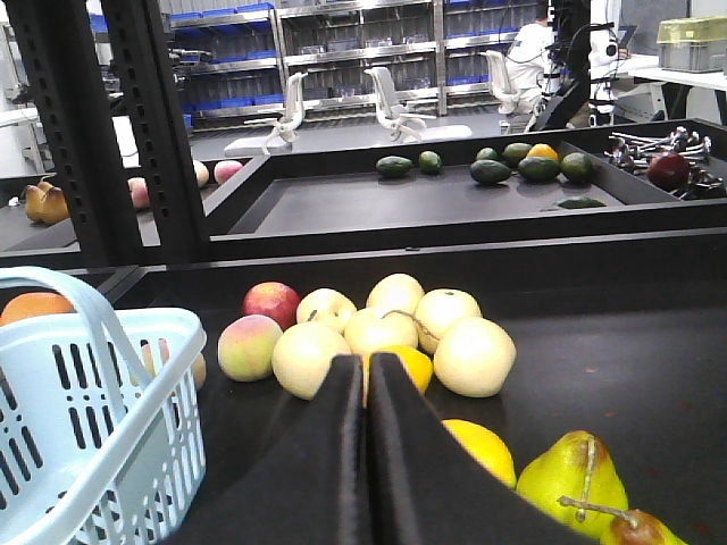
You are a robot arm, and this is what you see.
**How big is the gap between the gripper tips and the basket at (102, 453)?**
~26 cm.

